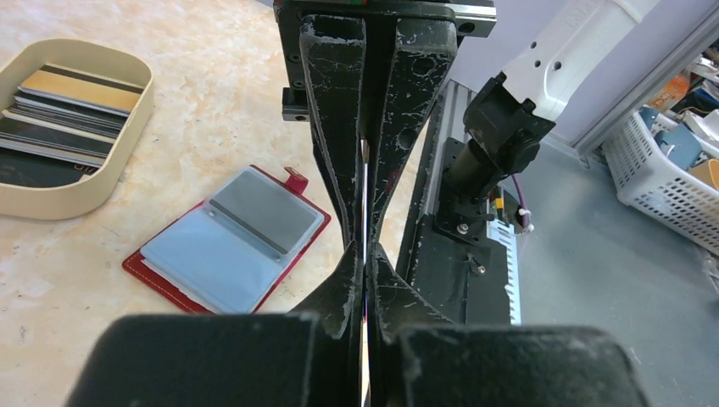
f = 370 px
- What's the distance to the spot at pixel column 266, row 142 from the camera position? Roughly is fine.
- roughly 42 cm
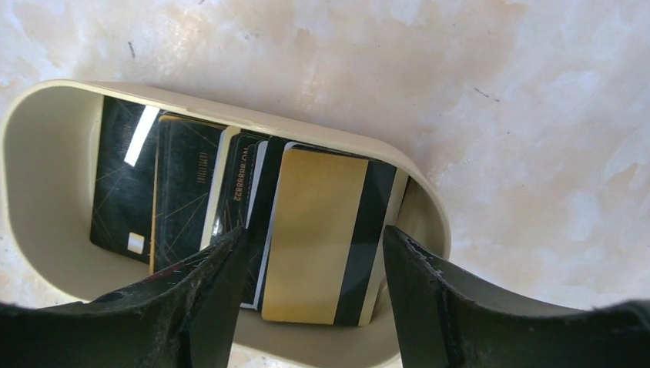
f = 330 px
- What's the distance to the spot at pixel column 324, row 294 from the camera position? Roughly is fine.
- roughly 16 cm
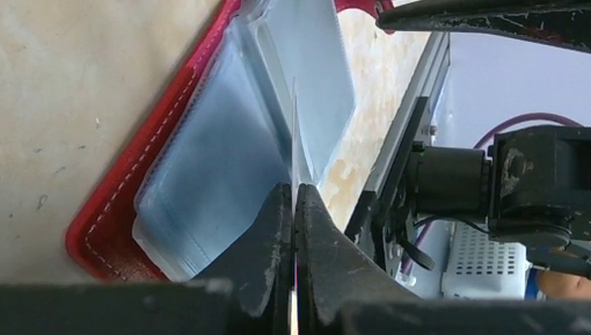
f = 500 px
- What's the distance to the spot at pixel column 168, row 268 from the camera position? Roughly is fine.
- roughly 13 cm
